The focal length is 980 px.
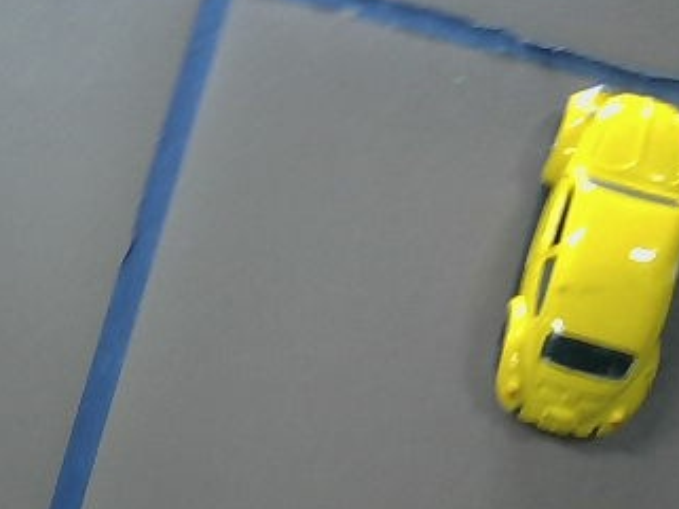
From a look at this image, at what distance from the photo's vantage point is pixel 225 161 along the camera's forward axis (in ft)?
1.010

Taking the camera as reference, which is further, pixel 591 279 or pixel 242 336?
pixel 242 336

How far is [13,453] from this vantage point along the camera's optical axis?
0.295 meters

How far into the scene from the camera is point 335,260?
302 mm

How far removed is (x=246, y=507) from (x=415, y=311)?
7.9 cm

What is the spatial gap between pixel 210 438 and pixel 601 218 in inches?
5.17

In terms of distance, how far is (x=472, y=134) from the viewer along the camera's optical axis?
0.307 metres

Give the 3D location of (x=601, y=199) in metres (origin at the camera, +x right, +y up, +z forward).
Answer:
(0.073, 0.015, 0.279)

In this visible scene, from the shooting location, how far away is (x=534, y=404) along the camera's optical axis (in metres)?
0.284

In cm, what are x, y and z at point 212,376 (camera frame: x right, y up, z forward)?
(-3.9, -3.7, 29.7)

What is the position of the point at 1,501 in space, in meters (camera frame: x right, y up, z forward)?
(-0.103, -0.075, 0.293)

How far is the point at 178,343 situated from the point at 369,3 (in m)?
0.121

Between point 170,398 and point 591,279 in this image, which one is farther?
point 170,398

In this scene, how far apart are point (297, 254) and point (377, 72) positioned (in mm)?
62

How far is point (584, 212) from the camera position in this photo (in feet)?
0.914

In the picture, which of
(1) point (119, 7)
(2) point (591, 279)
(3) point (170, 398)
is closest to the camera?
(2) point (591, 279)

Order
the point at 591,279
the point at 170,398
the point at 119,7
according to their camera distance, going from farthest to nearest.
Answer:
1. the point at 119,7
2. the point at 170,398
3. the point at 591,279

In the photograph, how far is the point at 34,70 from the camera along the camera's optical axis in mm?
314

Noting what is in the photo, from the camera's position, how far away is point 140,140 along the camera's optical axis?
309 millimetres

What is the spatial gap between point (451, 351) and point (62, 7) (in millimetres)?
162

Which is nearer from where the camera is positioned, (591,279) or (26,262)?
(591,279)

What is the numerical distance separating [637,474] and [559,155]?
98 millimetres

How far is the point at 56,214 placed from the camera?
30.6 centimetres
